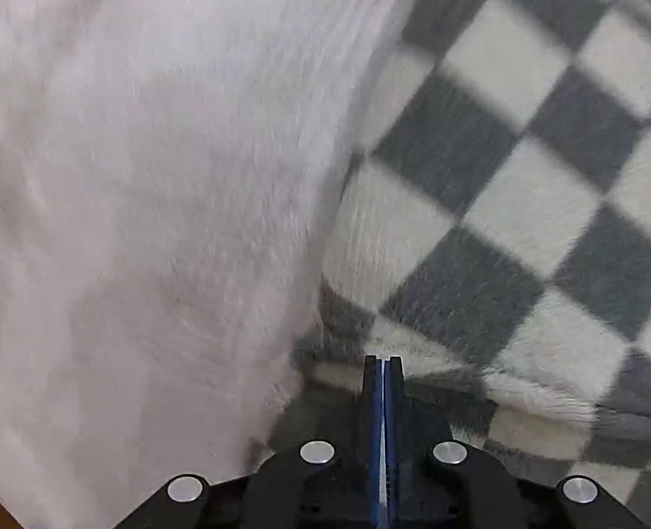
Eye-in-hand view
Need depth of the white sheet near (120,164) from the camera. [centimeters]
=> 20.6
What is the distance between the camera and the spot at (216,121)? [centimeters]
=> 18.6
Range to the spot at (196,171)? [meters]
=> 0.188
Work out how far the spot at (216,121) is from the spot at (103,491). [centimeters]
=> 23.0
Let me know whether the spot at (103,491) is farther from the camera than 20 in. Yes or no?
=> no
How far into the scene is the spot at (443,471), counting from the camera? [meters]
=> 0.071
